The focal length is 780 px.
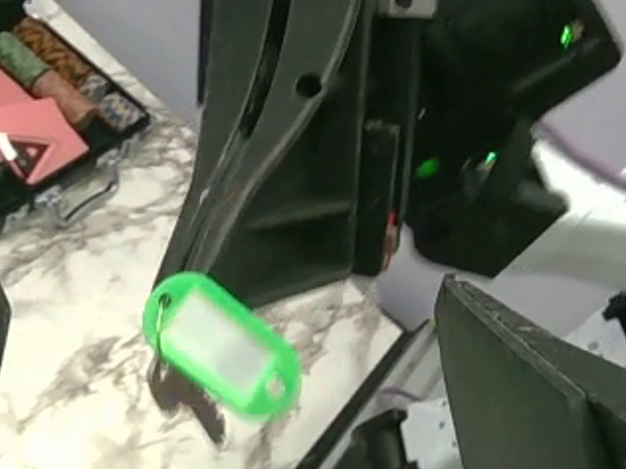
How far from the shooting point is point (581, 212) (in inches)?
15.23

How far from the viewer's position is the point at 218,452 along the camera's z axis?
0.725 meters

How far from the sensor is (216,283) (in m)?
0.203

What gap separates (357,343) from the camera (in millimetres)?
905

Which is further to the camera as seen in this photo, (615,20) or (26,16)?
(26,16)

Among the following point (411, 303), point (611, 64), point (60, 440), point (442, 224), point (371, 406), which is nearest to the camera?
point (611, 64)

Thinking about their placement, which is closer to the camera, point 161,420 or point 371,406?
point 161,420

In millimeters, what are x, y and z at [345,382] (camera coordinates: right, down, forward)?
(34, 161, 859)

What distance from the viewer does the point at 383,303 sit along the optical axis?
1.004 metres

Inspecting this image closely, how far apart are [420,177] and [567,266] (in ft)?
0.367

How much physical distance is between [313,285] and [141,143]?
72.1 centimetres

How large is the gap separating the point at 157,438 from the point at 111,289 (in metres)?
0.159

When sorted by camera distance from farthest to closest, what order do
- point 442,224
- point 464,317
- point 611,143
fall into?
point 611,143
point 442,224
point 464,317

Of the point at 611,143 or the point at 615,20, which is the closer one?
the point at 615,20

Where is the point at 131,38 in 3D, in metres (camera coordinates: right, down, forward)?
(-0.244, -0.263, 1.016)

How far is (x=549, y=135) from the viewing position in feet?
1.352

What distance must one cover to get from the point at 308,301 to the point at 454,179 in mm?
565

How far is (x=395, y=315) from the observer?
3.298ft

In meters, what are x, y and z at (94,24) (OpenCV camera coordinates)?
(-0.303, -0.291, 1.042)

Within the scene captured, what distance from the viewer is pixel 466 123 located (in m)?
0.335

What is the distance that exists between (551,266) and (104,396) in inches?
17.48

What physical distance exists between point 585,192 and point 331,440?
47.9cm

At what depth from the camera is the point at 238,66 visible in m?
0.235
